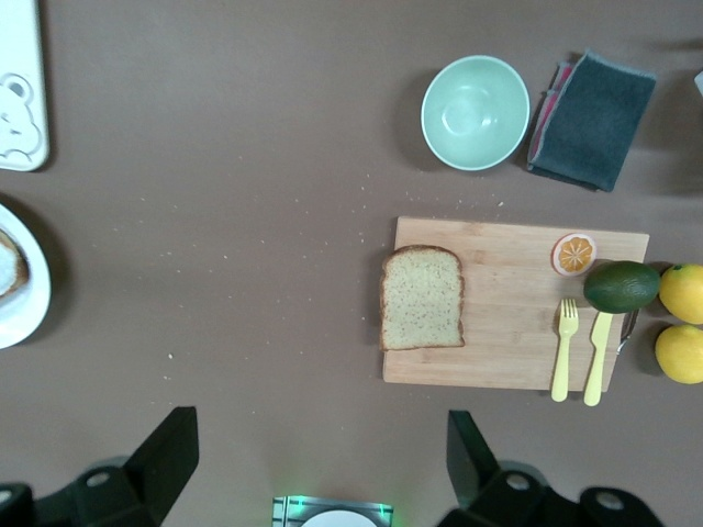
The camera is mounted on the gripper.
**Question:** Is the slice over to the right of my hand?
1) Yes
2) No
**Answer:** 1)

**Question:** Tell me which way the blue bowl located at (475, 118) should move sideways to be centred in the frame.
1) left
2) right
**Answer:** 1)

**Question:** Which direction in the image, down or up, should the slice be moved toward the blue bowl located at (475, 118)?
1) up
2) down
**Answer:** 1)

